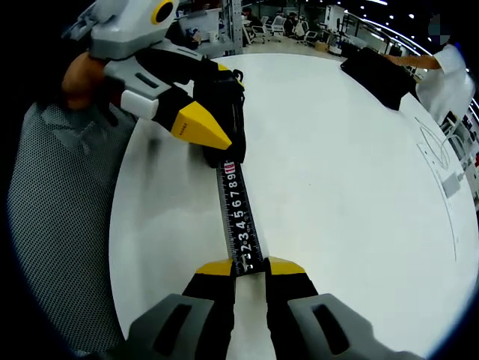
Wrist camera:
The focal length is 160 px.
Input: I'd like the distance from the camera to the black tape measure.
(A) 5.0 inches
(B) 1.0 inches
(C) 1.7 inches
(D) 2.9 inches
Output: (A) 5.0 inches
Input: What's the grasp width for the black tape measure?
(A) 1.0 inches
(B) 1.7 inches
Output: (A) 1.0 inches
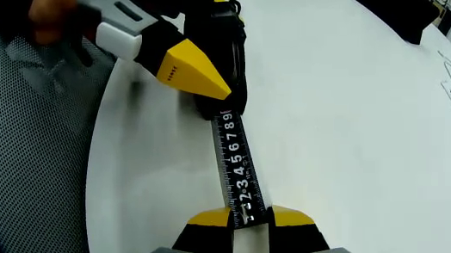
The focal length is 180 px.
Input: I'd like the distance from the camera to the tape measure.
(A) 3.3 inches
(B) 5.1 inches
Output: (B) 5.1 inches
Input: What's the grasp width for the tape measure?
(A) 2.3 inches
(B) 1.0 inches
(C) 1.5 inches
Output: (B) 1.0 inches
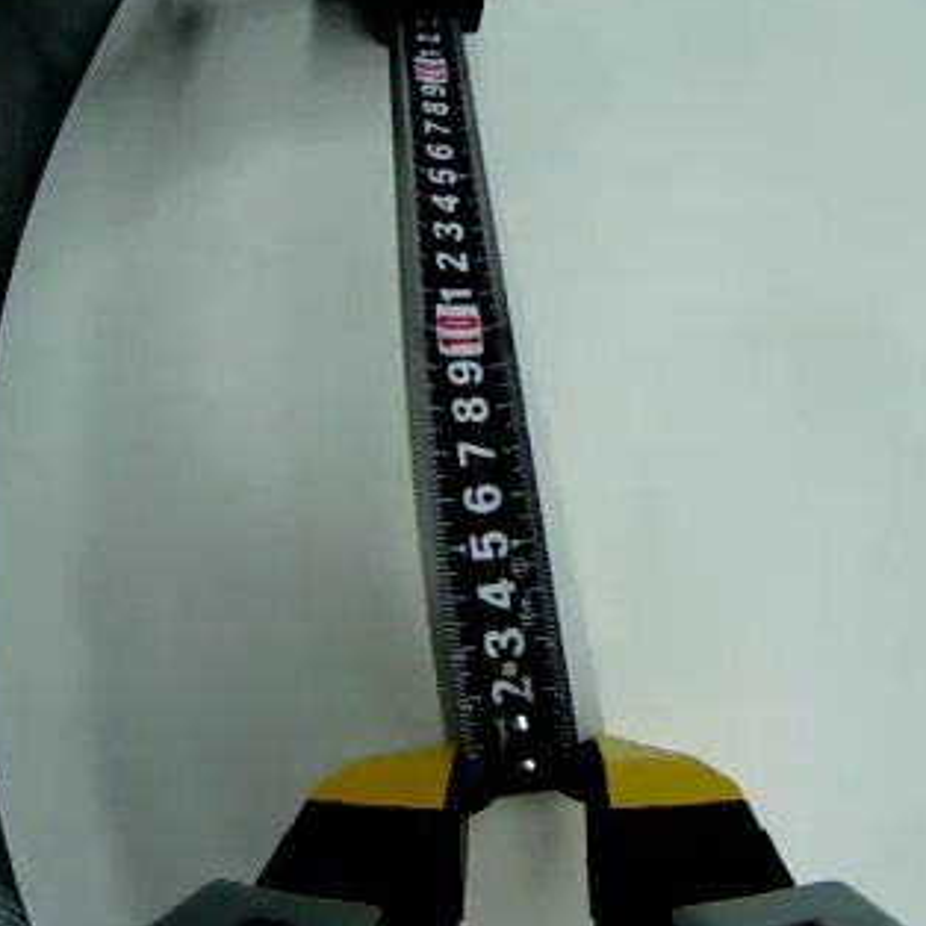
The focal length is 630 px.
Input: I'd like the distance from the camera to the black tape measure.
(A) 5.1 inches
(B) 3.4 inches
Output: (A) 5.1 inches
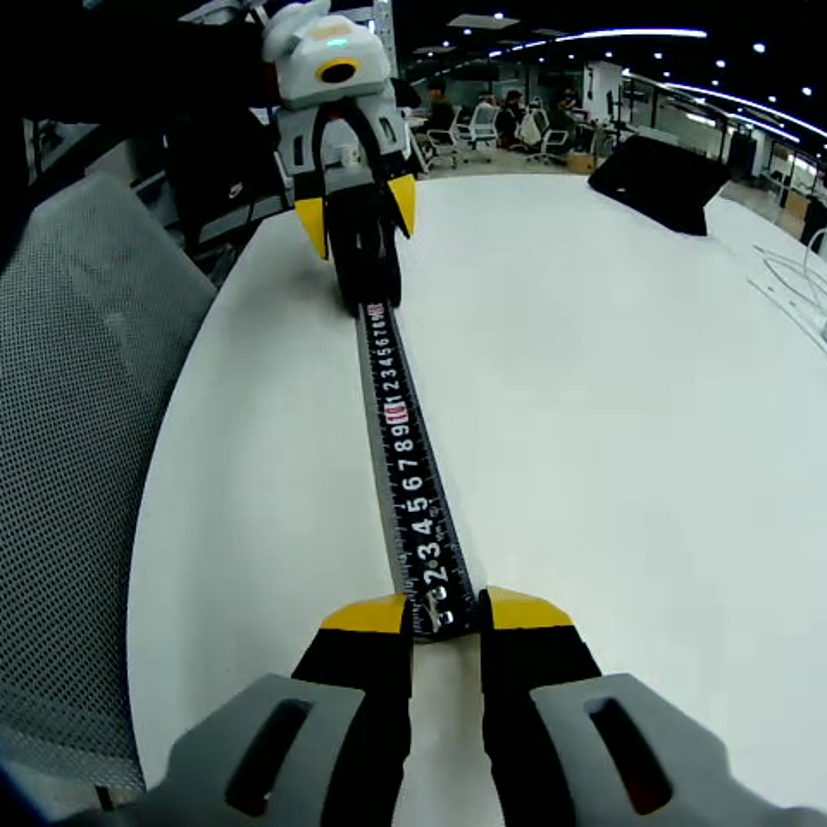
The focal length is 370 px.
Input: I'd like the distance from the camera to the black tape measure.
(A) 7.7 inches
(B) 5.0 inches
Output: (B) 5.0 inches
